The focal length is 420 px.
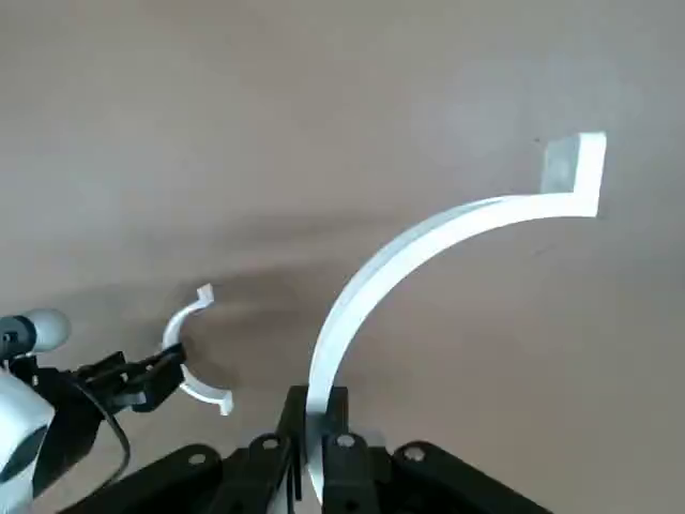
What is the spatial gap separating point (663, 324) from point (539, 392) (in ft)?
0.46

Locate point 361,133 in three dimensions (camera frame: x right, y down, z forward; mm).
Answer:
(17, -127, 418)

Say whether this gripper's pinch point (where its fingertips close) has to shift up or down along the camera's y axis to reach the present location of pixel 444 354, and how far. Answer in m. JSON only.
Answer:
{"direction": "down", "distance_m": 0.051}

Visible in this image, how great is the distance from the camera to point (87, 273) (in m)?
0.48

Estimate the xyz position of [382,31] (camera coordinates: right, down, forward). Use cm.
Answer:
(3.7, -22.0, 39.8)

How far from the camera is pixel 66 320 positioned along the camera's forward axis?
334 mm

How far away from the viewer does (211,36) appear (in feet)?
1.36

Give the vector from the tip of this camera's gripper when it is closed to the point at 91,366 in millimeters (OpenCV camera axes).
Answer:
(-202, 35, 188)

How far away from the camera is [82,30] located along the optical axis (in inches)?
16.77

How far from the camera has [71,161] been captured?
0.45 m

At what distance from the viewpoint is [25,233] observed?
0.48 meters

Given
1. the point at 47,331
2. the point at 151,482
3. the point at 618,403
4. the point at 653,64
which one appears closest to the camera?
the point at 151,482

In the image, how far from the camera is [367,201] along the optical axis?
430 millimetres

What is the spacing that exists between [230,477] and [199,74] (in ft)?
1.39

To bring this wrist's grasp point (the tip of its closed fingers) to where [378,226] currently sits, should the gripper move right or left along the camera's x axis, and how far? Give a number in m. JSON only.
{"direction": "right", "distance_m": 0.044}

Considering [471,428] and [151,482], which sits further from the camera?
[471,428]

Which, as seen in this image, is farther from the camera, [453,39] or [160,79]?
[160,79]

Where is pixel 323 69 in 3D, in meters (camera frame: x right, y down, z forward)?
(-0.020, -0.188, 0.410)

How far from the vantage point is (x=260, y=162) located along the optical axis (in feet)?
1.42

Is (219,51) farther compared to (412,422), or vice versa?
(412,422)

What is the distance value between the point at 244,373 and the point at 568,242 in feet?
1.25

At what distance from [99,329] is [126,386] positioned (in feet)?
0.60

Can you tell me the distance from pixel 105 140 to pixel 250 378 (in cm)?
30.9

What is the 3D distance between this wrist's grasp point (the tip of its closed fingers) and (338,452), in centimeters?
5.3

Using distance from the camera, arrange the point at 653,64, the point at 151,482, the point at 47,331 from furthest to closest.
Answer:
the point at 653,64 → the point at 47,331 → the point at 151,482

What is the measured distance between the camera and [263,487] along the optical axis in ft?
0.29

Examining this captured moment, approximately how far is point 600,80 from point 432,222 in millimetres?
365
